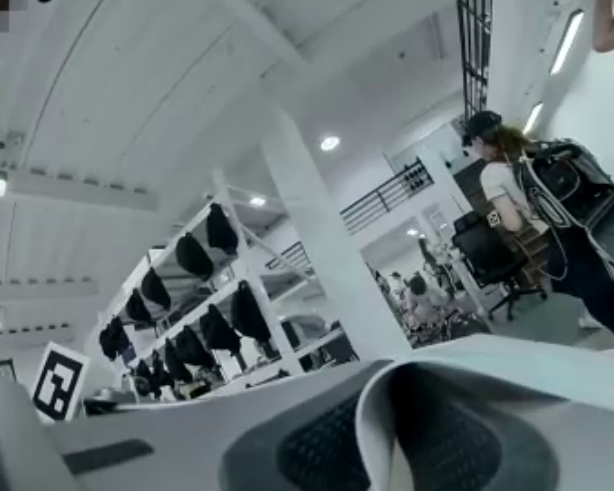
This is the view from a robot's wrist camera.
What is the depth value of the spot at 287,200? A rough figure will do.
Approx. 1.8 metres
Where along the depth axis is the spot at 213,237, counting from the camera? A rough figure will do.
Approx. 1.3 metres
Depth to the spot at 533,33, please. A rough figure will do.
Approx. 1.9 metres
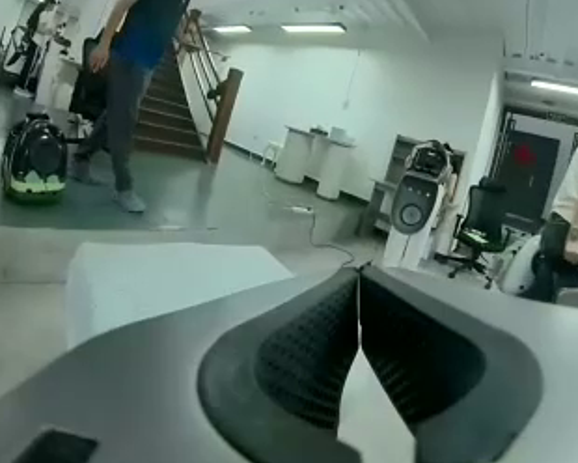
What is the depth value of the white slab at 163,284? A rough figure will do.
Approx. 0.7 metres
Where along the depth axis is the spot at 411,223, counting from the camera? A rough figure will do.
Approx. 2.1 metres
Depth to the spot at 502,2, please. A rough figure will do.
Approx. 1.6 metres
